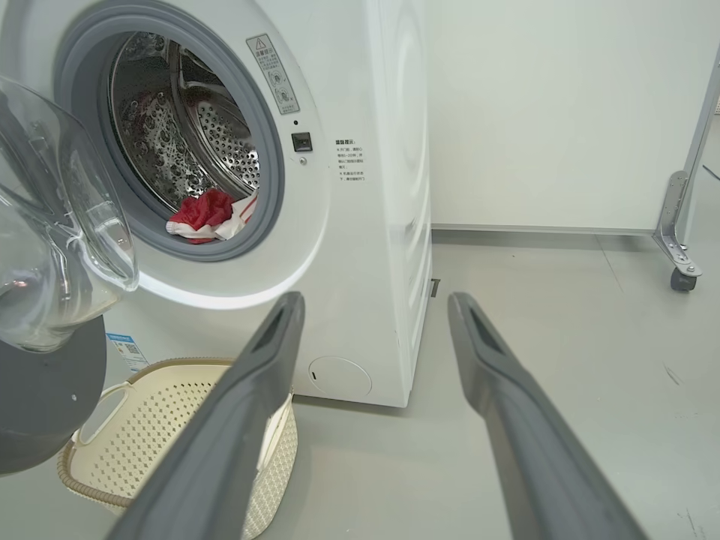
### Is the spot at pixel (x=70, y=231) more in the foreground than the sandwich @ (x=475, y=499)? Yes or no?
I don't see the sandwich anywhere in the frame.

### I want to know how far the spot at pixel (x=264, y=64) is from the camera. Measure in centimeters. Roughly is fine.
approximately 40 centimetres

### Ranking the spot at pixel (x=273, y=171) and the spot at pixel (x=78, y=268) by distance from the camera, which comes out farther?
the spot at pixel (x=273, y=171)

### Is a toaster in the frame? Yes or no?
no

